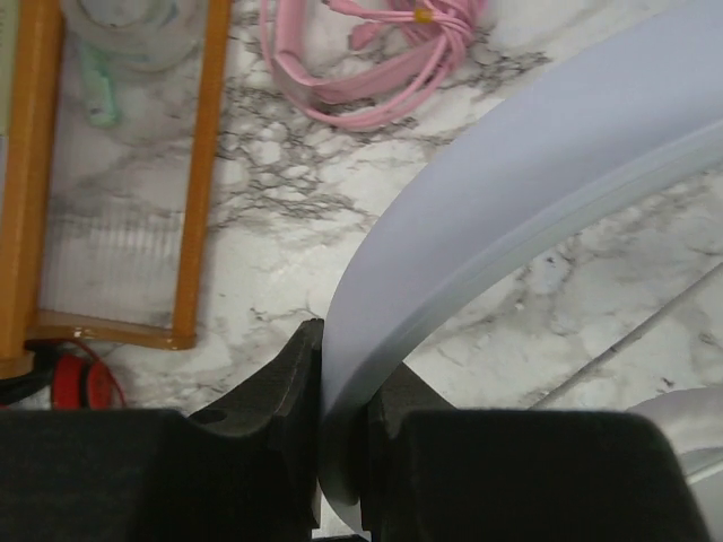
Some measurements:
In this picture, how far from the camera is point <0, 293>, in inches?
It's about 11 inches away.

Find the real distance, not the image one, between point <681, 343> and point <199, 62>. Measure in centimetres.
approx 49 centimetres

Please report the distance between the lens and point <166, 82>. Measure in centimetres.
Approximately 42 centimetres.

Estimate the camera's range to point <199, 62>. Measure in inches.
I'd estimate 16 inches.

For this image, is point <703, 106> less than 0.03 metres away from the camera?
No.

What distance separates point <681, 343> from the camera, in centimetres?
Estimated at 36 centimetres.

